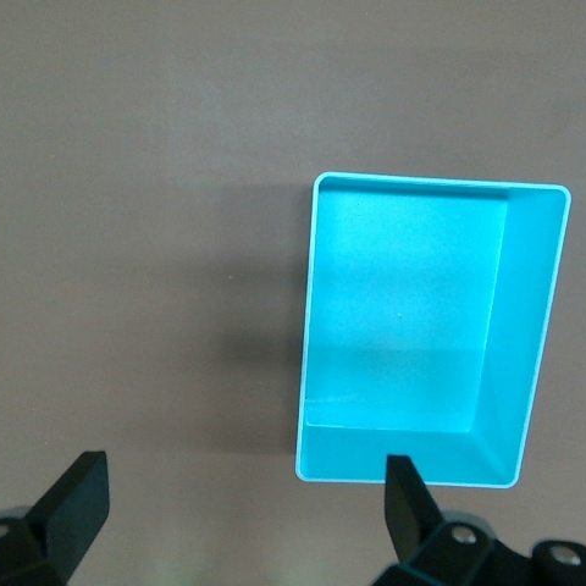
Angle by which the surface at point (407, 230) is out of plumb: 89 degrees
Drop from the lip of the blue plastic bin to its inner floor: 9.9 centimetres
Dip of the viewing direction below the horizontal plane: 77 degrees
